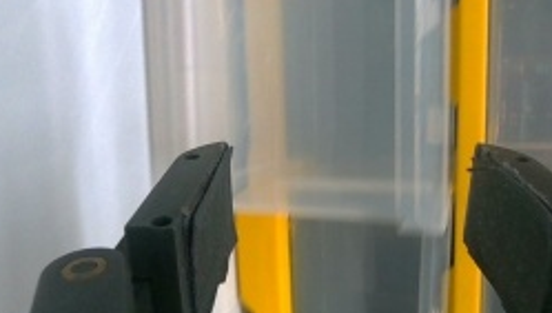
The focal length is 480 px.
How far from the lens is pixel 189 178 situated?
9.0 cm

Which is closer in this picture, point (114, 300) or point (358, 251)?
point (114, 300)

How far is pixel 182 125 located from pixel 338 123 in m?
0.076

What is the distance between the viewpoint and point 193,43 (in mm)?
212

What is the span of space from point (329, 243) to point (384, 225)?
31mm

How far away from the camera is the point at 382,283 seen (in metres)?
0.237

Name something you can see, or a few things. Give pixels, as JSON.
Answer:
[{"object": "clear drawer", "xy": [331, 69]}]

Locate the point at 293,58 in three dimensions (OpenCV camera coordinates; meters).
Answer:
(0.009, -0.048, 0.238)

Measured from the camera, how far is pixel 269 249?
0.791ft

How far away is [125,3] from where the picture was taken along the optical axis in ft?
0.556

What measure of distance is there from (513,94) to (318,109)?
0.091 metres

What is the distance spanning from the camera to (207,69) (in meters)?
0.223

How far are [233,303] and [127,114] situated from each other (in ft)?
0.398

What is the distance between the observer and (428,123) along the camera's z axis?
21.8 cm

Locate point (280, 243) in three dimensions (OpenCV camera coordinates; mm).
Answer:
(3, 44, 242)

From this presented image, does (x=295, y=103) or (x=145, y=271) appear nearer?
(x=145, y=271)

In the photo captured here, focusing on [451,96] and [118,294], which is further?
[451,96]

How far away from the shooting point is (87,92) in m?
0.152
